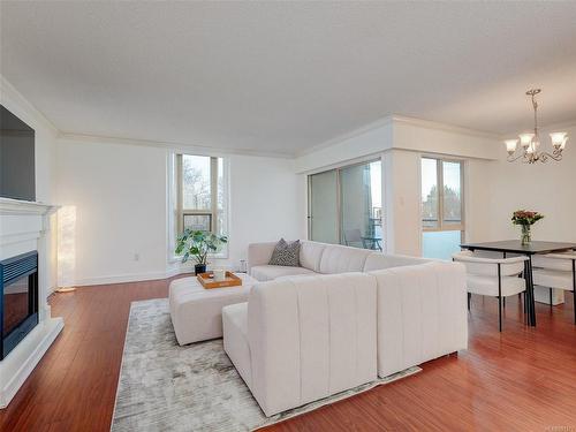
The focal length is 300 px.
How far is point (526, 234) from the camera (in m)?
3.641
